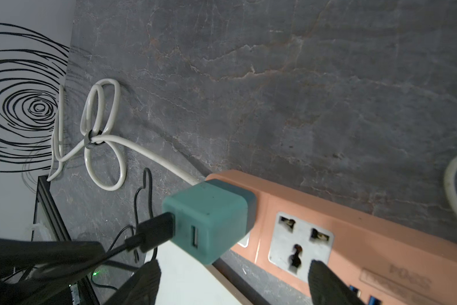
Does the teal charger at pixel (212, 209) stretch wider than 78 mm?
=> no
What's the depth to the teal charger at pixel (212, 209)?
=> Looks like 106 mm.
